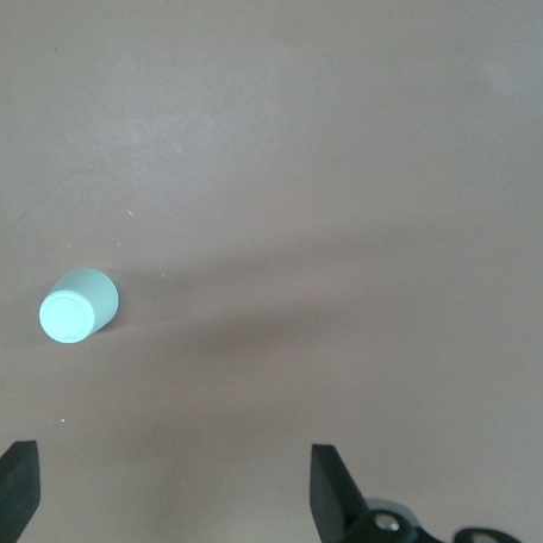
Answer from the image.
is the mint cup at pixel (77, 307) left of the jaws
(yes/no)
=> yes
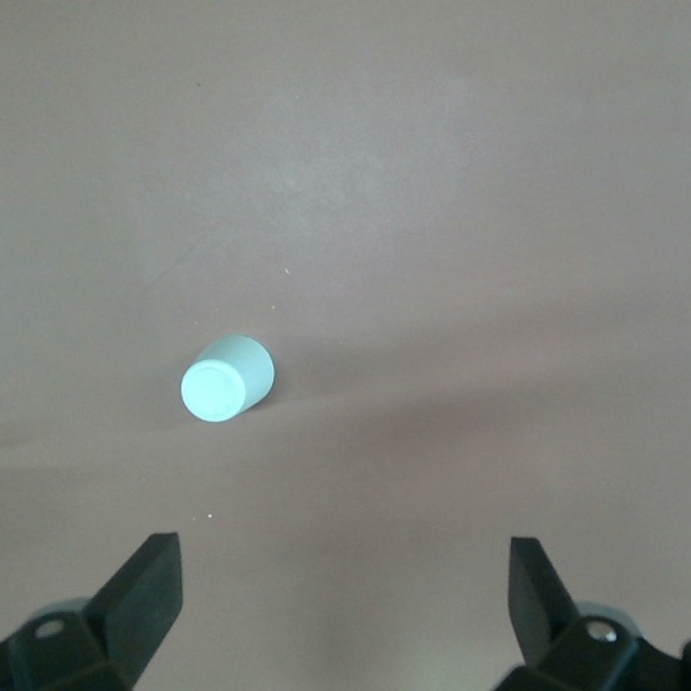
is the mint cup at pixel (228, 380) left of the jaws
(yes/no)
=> yes
